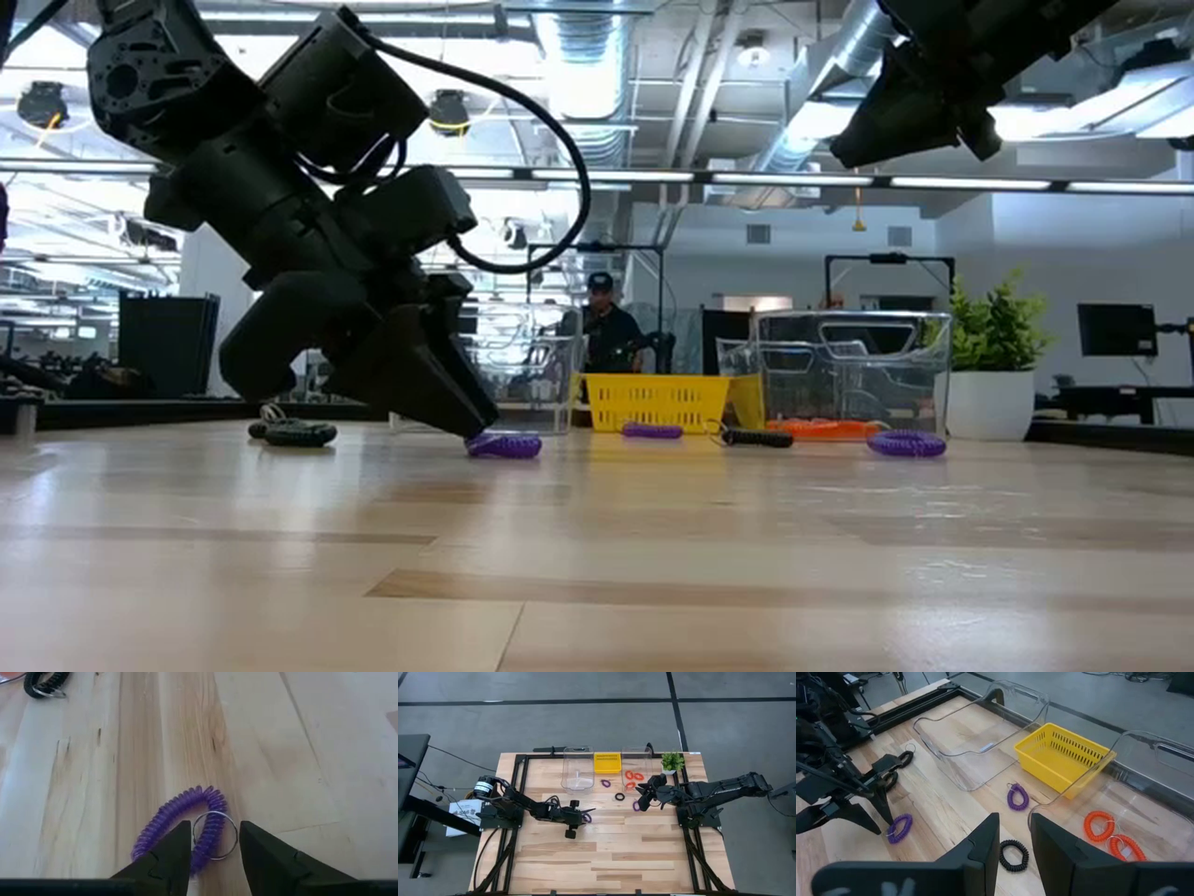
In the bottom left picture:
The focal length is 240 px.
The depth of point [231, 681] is 17.8 cm.
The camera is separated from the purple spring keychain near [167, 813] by 13.4 cm.
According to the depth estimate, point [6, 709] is 23.0 cm from the camera.
